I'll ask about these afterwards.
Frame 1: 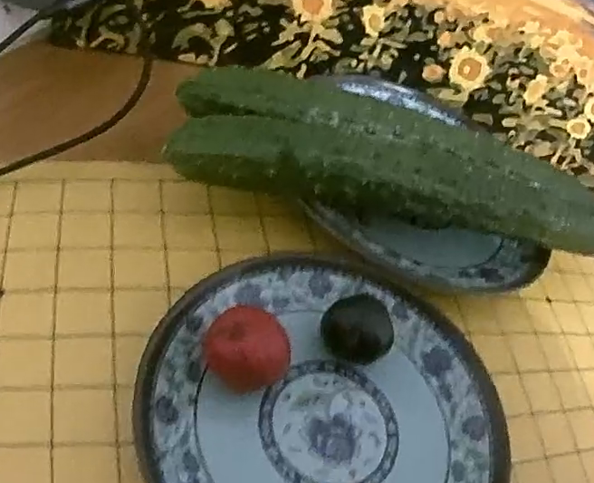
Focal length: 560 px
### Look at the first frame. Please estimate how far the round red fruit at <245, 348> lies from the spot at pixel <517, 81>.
~28.6 centimetres

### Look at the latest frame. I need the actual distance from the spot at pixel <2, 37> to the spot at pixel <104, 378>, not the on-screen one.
~25.3 centimetres

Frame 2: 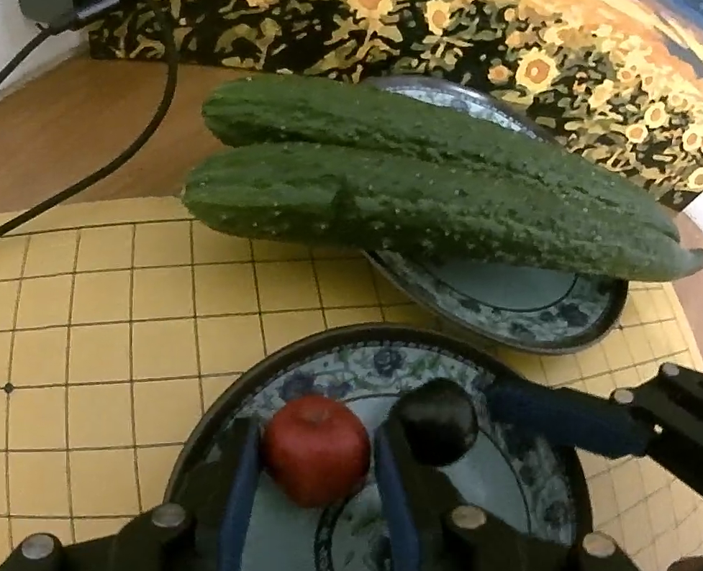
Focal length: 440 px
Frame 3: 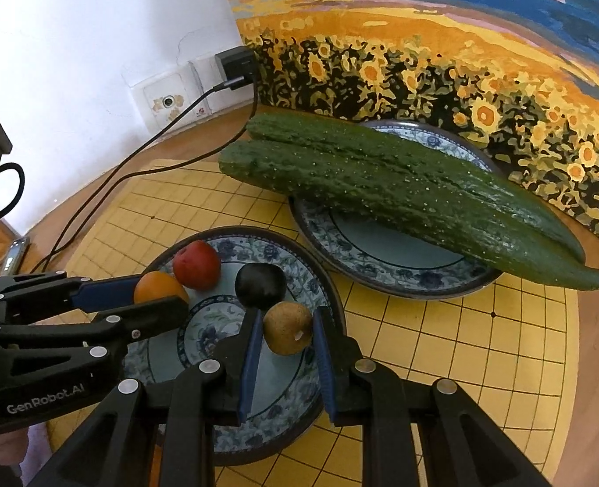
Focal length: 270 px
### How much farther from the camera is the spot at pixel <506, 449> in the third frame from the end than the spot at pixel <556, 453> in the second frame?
5.7 centimetres

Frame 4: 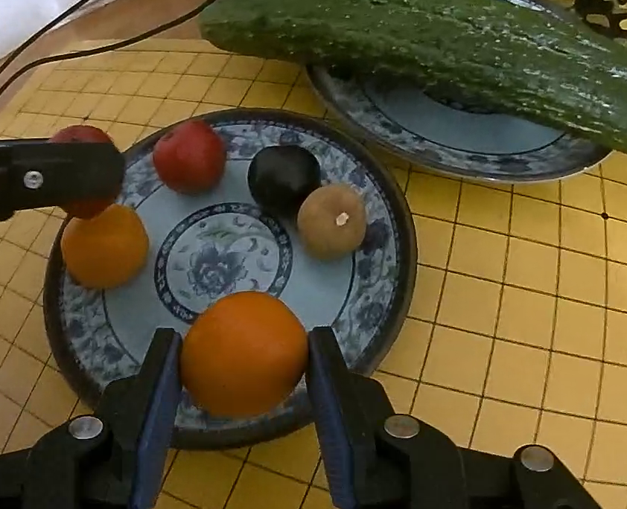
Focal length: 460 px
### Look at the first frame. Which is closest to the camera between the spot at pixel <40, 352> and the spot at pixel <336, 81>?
the spot at pixel <40, 352>

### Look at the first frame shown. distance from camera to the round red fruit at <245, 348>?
~18.2 centimetres

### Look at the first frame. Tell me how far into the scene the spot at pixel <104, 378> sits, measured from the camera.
~19.2 centimetres

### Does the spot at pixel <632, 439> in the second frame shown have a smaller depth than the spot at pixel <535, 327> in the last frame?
yes

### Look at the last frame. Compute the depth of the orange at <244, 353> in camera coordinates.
~10.5 centimetres

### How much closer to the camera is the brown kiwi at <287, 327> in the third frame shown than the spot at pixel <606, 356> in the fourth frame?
2.7 centimetres

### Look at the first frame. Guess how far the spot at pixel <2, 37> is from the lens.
~31.1 centimetres

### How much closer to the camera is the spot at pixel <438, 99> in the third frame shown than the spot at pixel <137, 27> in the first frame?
14.9 centimetres

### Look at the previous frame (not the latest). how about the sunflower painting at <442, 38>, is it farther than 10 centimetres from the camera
yes

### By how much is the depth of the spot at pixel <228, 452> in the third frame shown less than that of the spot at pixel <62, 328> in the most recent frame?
5.8 centimetres

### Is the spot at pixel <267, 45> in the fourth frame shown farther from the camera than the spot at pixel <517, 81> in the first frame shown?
no

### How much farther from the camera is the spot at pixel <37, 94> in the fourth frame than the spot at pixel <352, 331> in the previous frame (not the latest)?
12.0 centimetres

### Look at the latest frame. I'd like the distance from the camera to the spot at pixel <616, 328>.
~15.2 centimetres

